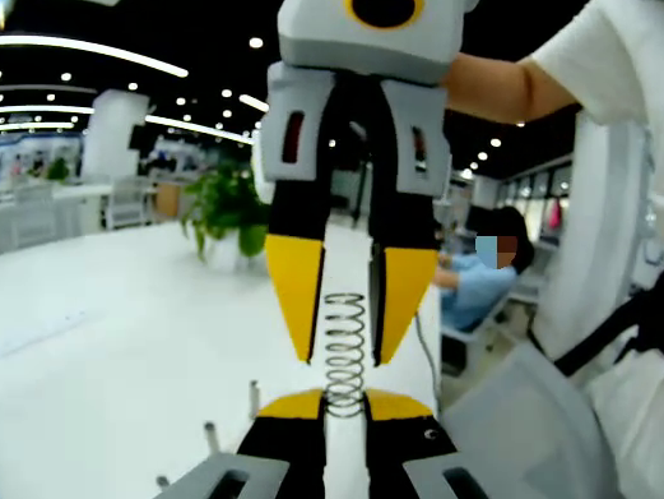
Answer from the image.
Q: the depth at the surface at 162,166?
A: Depth: 4.538 m.
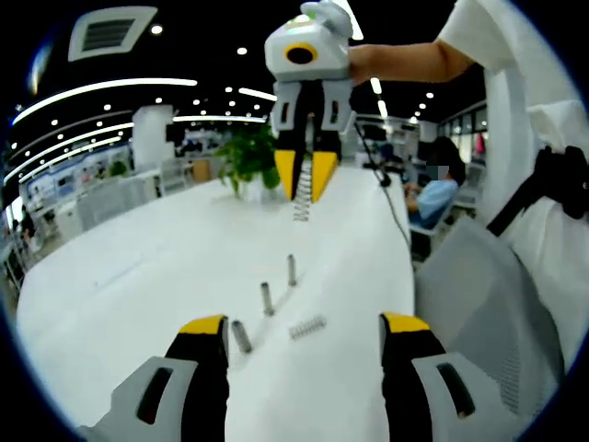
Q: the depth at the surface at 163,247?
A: Depth: 0.430 m.
